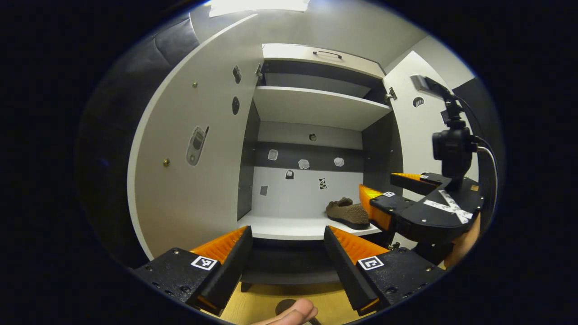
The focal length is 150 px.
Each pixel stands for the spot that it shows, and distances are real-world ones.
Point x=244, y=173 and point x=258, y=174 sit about 149 mm from each other.
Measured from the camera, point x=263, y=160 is 606 mm away.
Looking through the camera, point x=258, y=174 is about 599 mm away.
